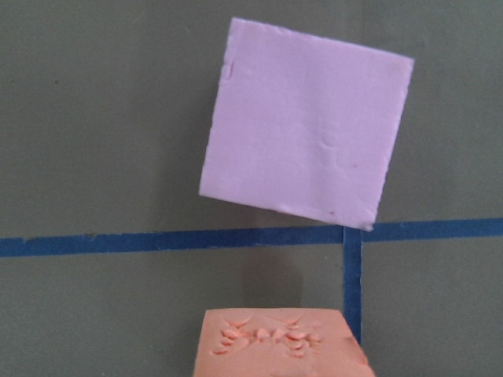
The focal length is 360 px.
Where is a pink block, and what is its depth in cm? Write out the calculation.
Pixel: (310, 105)
Edges: (215, 105), (393, 144)
Size in the image = sqrt((393 - 215)^2 + (144 - 105)^2) = 182 px
True size ≈ 6.1 cm
Depth = focal length * true size / size in the image = 360 * 6.1 / 182 = 12.1 cm
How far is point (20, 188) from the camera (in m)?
0.179
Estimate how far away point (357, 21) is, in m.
0.175
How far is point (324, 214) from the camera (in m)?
0.125
